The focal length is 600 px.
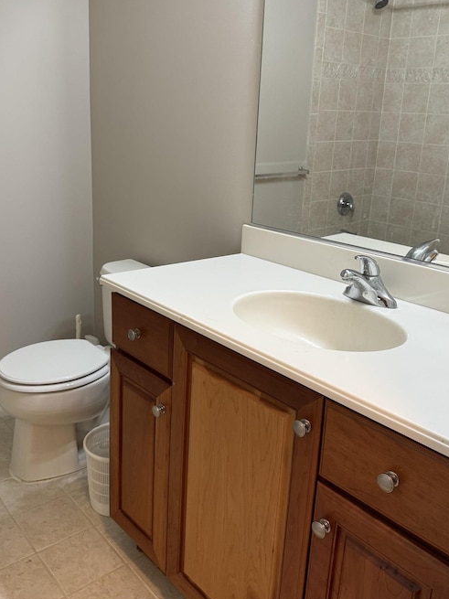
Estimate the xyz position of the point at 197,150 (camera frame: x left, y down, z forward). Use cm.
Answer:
(9, -52, 209)

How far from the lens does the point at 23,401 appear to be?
6.47 feet

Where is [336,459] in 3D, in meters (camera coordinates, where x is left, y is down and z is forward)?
(-0.20, 0.28, 1.08)

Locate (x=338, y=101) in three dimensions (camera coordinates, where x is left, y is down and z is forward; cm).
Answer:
(-33, -58, 174)

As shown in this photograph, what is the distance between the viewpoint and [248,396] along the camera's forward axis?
1.27 metres

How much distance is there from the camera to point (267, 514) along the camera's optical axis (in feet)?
4.14

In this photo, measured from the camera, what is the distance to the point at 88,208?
2720mm

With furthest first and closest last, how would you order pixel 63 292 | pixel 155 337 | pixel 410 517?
pixel 63 292, pixel 155 337, pixel 410 517

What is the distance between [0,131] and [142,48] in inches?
26.1

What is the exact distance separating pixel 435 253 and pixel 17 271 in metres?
1.77

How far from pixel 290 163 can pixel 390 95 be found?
38 centimetres

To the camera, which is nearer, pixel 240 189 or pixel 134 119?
pixel 240 189

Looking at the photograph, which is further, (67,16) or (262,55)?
(67,16)

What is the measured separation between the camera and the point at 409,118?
158 centimetres

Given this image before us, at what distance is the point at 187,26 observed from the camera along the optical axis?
6.64 ft

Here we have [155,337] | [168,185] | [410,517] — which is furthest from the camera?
[168,185]

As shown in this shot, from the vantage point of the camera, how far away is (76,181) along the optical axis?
104 inches

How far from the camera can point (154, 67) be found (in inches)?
86.5

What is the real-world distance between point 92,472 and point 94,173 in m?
1.34

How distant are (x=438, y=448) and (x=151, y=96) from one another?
5.79 ft

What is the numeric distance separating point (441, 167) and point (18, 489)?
171 cm

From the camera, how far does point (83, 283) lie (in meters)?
2.80

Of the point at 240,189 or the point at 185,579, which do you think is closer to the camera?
the point at 185,579
